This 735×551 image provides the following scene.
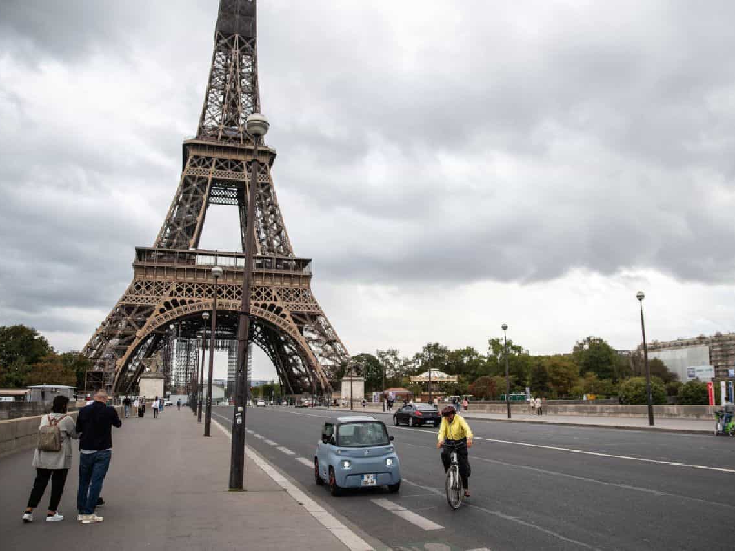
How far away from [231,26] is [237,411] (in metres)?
74.7

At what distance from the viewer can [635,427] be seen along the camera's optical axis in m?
28.8

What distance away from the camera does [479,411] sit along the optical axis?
177 feet

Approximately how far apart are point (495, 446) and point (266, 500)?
12.3 metres

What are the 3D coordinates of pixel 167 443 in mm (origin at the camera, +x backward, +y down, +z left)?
(-21480, 5915, 7046)

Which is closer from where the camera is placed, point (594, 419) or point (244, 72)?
point (594, 419)

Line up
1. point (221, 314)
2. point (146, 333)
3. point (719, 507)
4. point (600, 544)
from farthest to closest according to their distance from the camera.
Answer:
point (221, 314), point (146, 333), point (719, 507), point (600, 544)

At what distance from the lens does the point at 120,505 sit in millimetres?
9690

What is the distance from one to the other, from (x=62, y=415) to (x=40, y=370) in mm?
74142

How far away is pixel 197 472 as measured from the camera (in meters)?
13.6

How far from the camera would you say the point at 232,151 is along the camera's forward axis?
7024 cm

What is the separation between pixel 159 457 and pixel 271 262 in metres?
50.0

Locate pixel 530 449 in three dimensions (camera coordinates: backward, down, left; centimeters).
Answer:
(-1926, 540, -507)

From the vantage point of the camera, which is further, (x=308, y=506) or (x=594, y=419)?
(x=594, y=419)

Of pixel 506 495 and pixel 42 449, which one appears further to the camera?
pixel 506 495

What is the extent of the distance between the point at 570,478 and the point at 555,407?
34.4 m

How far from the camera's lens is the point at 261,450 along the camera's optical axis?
1964 centimetres

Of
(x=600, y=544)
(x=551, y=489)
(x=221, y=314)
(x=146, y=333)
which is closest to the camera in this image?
(x=600, y=544)

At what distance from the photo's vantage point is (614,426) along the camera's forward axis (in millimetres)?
29723

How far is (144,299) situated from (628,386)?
5909 cm

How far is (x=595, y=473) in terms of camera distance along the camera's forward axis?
44.3 ft

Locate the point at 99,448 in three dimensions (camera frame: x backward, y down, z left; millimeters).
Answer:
(-8584, 2435, 3789)

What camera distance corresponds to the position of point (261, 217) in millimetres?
67842
